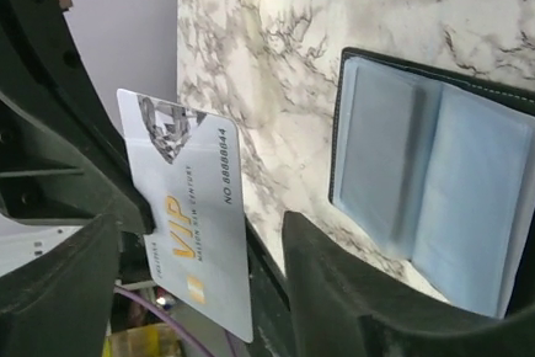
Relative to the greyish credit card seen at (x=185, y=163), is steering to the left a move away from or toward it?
Toward
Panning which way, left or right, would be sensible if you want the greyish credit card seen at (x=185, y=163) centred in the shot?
Left
